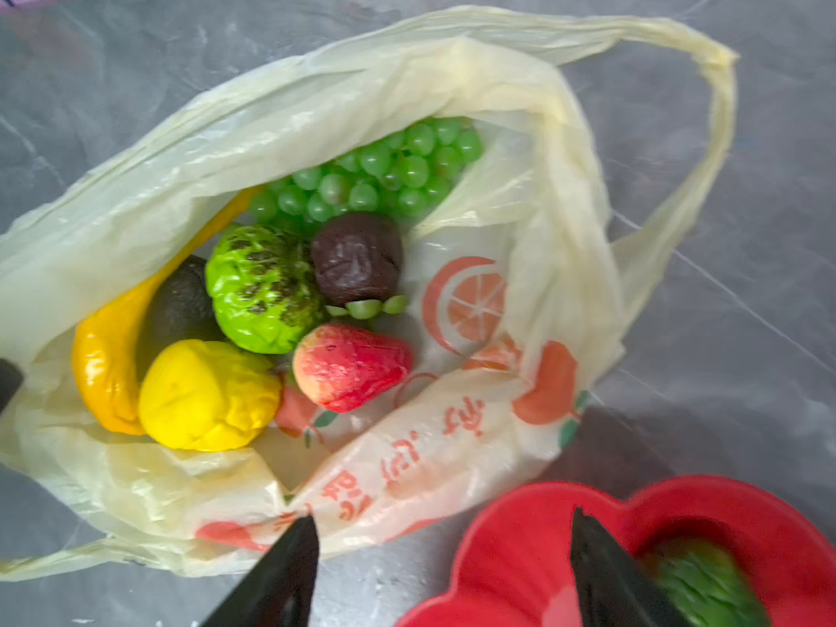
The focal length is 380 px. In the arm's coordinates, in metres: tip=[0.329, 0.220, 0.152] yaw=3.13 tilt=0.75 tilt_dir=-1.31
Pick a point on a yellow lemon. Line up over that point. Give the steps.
Yellow lemon: at (207, 394)
Going straight down, the gripper lands at: (483, 479)
Gap right in the image ≈ -0.147 m
Gap up in the image ≈ 0.040 m
Image right, in the arm's axes = (cos(yaw), sin(yaw)) = (cos(3.13), sin(3.13)) = (-1.000, 0.012)
Image up, in the arm's axes = (-sin(yaw), cos(yaw)) = (-0.012, -1.000)
Move = gap right · image right + gap up · image up = -0.147 · (-1.000, 0.012) + 0.040 · (-0.012, -1.000) = (0.147, -0.042) m
Target = tip + move = (0.329, 0.220) + (0.147, -0.042) = (0.476, 0.178) m
Length of the move = √(0.147² + (-0.042)²) = 0.153 m
Lined up before moving (within 0.02 m)? 0.153 ≥ 0.02, so no
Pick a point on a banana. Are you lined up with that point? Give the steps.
Banana: at (105, 369)
Going straight down, the gripper lands at: (483, 479)
Gap right in the image ≈ -0.206 m
Gap up in the image ≈ 0.054 m
Image right, in the arm's axes = (cos(yaw), sin(yaw)) = (cos(3.13), sin(3.13)) = (-1.000, 0.012)
Image up, in the arm's axes = (-sin(yaw), cos(yaw)) = (-0.012, -1.000)
Move = gap right · image right + gap up · image up = -0.206 · (-1.000, 0.012) + 0.054 · (-0.012, -1.000) = (0.205, -0.056) m
Target = tip + move = (0.329, 0.220) + (0.205, -0.056) = (0.534, 0.164) m
Length of the move = √(0.205² + (-0.056)²) = 0.213 m
Lined up (within 0.02 m)? 0.213 ≥ 0.02, so no
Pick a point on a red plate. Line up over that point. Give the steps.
Red plate: at (519, 577)
Going straight down, the gripper lands at: (483, 479)
Gap right in the image ≈ 0.015 m
Gap up in the image ≈ -0.048 m
Image right, in the arm's axes = (cos(yaw), sin(yaw)) = (cos(3.13), sin(3.13)) = (-1.000, 0.012)
Image up, in the arm's axes = (-sin(yaw), cos(yaw)) = (-0.012, -1.000)
Move = gap right · image right + gap up · image up = 0.015 · (-1.000, 0.012) + (-0.048) · (-0.012, -1.000) = (-0.014, 0.048) m
Target = tip + move = (0.329, 0.220) + (-0.014, 0.048) = (0.315, 0.268) m
Length of the move = √((-0.014)² + 0.048²) = 0.050 m
Lined up before moving (within 0.02 m)? 0.050 ≥ 0.02, so no
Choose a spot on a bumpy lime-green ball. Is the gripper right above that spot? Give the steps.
Bumpy lime-green ball: at (260, 290)
Going straight down, the gripper lands at: (483, 479)
Gap right in the image ≈ -0.117 m
Gap up in the image ≈ 0.093 m
Image right, in the arm's axes = (cos(yaw), sin(yaw)) = (cos(3.13), sin(3.13)) = (-1.000, 0.012)
Image up, in the arm's axes = (-sin(yaw), cos(yaw)) = (-0.012, -1.000)
Move = gap right · image right + gap up · image up = -0.117 · (-1.000, 0.012) + 0.093 · (-0.012, -1.000) = (0.116, -0.094) m
Target = tip + move = (0.329, 0.220) + (0.116, -0.094) = (0.445, 0.126) m
Length of the move = √(0.116² + (-0.094)²) = 0.149 m
Lined up (within 0.02 m)? 0.149 ≥ 0.02, so no
